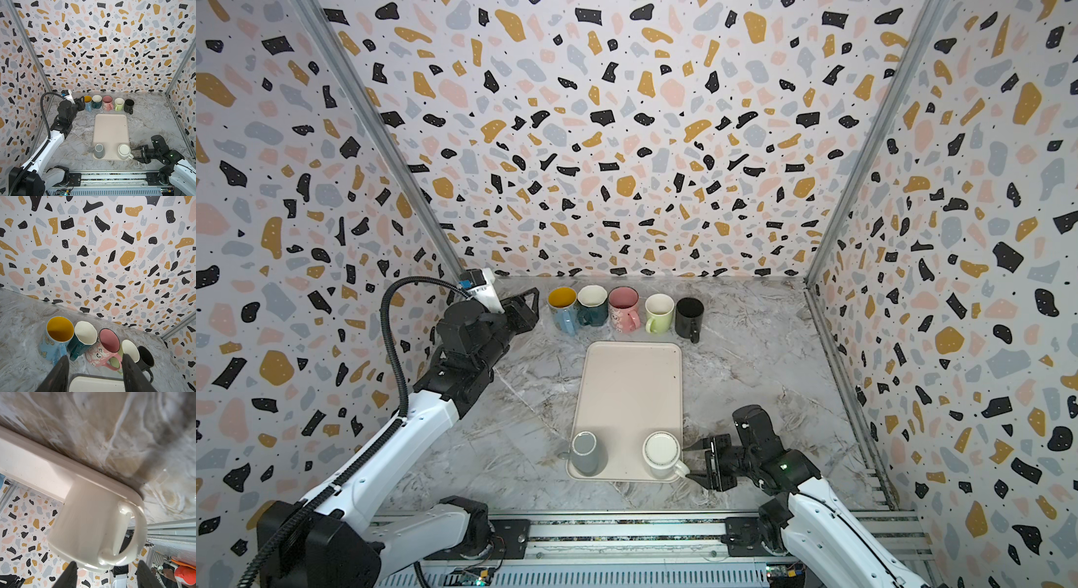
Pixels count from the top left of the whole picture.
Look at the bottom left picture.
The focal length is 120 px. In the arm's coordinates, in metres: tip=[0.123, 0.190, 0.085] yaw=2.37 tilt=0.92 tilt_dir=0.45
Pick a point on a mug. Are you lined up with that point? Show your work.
Mug: at (90, 525)
Where the gripper would land, going straight down: (137, 482)
Gap right in the picture: about -0.024 m
Gap up in the picture: about -0.008 m
Picture right, in the arm's axes = (cos(yaw), sin(yaw)) = (cos(2.37), sin(2.37)) = (-0.717, 0.697)
Picture up, in the arm's axes = (-sin(yaw), cos(yaw)) = (-0.697, -0.717)
Move = gap right * picture right + gap up * picture up = -0.024 * (-0.717, 0.697) + (-0.008) * (-0.697, -0.717) = (0.023, -0.011) m
New position = tip + move = (0.123, 0.190) + (0.023, -0.011) = (0.146, 0.179) m
Distance to move = sqrt(0.023^2 + (-0.011)^2) = 0.025 m
Lined up (within 0.02 m)? 0.025 >= 0.02, so no
